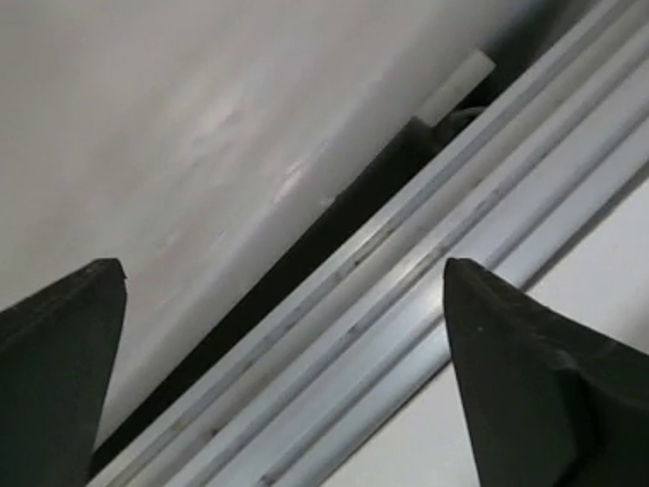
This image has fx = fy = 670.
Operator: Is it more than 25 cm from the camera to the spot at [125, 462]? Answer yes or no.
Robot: Yes.
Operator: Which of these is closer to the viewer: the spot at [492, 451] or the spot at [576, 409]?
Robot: The spot at [576, 409].
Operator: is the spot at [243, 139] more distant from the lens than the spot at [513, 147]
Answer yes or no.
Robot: No.
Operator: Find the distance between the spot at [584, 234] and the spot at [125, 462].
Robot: 34.6 cm.
